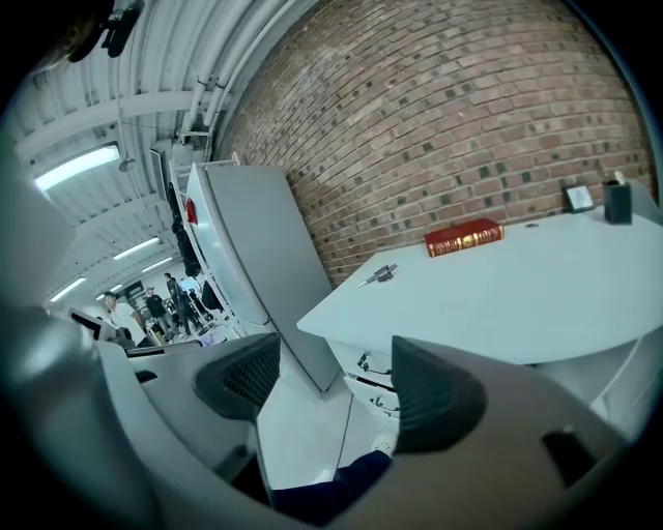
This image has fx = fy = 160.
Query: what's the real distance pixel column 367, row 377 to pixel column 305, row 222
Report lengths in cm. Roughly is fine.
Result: 98 centimetres.
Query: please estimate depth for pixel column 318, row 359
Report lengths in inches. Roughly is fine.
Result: 34 inches.
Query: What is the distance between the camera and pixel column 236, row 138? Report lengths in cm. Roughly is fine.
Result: 116 centimetres.
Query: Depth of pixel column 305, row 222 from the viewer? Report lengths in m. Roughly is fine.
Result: 1.08 metres.
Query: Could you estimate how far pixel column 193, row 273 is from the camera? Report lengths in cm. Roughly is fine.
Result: 156 centimetres.
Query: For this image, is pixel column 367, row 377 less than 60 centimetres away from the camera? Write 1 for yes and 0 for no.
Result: 1
